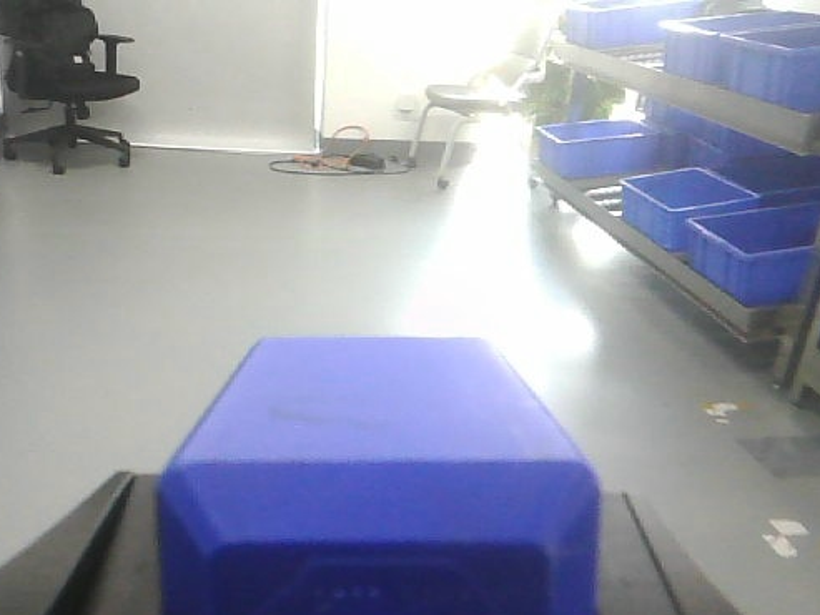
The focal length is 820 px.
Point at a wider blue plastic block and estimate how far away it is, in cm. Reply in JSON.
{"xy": [380, 511], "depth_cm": 7.6}
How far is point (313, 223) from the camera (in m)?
3.35
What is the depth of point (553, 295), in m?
2.80
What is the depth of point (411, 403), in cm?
10.2
